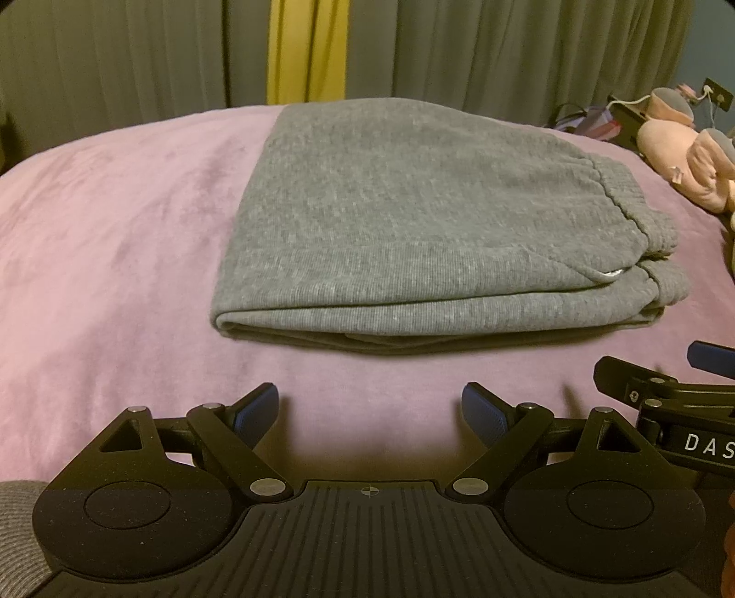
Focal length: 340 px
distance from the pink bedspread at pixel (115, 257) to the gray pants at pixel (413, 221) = 0.236 m
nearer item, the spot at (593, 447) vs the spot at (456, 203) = the spot at (593, 447)
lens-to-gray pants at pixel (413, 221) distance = 0.206 m
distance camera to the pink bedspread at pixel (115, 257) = 0.222 m
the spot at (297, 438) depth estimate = 0.166 m
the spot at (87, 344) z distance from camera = 0.175 m
